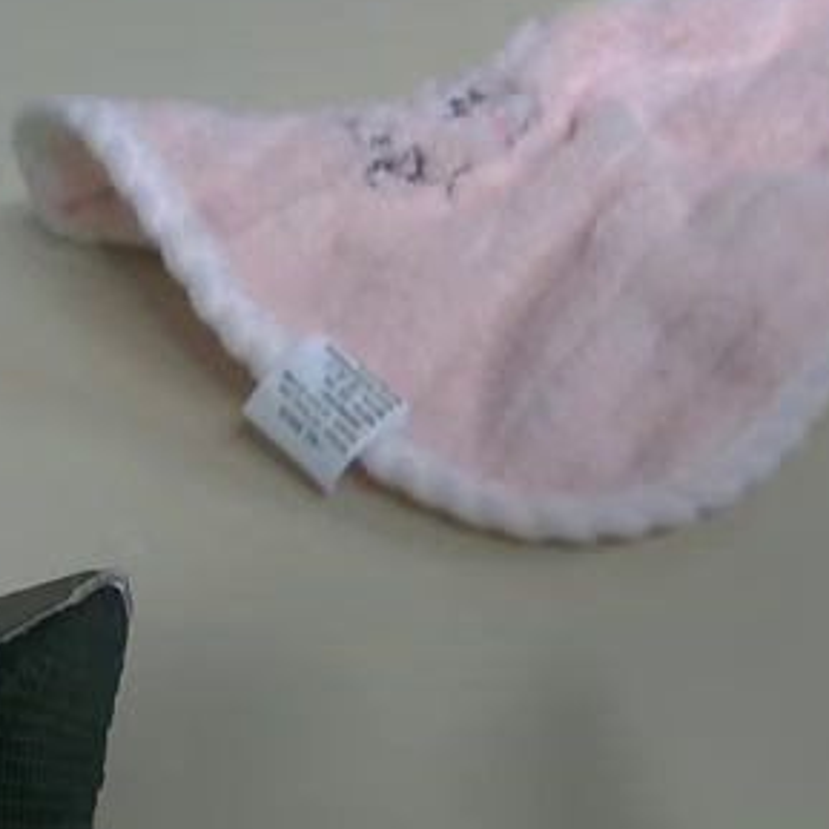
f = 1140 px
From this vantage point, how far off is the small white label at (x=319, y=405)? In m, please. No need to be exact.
0.21

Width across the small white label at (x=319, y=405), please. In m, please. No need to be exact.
0.02

